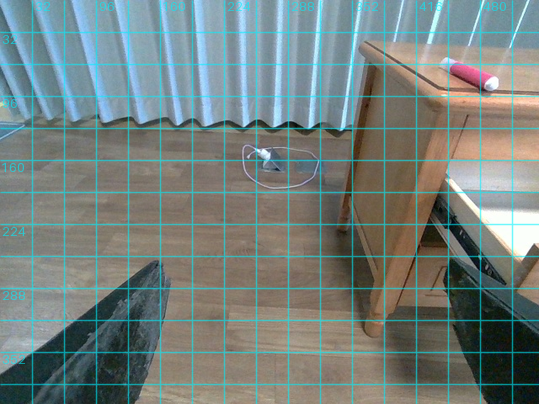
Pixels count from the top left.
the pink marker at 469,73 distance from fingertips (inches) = 16.8
